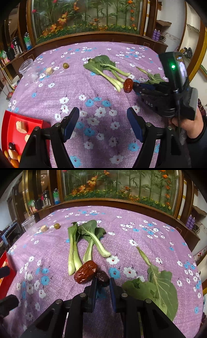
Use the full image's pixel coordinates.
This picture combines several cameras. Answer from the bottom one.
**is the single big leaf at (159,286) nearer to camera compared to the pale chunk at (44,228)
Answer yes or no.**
yes

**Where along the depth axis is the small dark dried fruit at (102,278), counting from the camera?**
117 millimeters

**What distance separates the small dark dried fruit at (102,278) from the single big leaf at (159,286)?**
107 millimeters

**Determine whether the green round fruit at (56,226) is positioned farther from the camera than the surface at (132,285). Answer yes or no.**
yes

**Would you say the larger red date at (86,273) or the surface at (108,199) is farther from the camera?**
the surface at (108,199)

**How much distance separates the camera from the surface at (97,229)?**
215 millimeters

